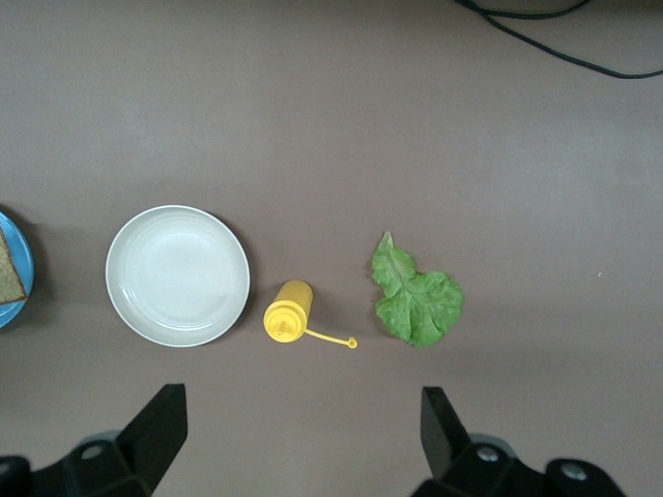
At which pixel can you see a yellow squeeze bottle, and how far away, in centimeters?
(290, 311), 42.7 centimeters

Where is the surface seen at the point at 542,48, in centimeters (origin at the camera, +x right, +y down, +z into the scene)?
(28.2, -27.4, 53.7)

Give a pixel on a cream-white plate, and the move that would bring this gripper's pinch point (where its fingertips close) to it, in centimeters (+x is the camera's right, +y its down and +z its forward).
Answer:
(176, 274), offset (-21.3, -2.5, 40.6)

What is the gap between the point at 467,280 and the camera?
1.897 feet

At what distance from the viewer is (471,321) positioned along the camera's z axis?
58.6 cm

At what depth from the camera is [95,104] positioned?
54.5 centimetres

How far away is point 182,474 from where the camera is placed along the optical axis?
0.614 metres

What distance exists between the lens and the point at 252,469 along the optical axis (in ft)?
2.011

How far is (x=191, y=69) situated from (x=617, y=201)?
2.042 feet

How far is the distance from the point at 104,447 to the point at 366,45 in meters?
0.550

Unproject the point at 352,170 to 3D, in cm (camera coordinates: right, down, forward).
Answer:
(2.6, -11.1, 55.8)

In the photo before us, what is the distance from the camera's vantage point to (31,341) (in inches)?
23.10

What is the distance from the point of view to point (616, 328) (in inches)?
23.11

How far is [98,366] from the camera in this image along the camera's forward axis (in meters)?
0.592

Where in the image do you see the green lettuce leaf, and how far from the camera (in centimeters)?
(416, 300), 56.2 centimeters

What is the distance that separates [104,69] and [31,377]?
0.461 metres

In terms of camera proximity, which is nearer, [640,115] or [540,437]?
[640,115]

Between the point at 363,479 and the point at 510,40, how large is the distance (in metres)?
0.672

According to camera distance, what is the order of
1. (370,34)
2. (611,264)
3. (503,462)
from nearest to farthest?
(503,462) → (370,34) → (611,264)
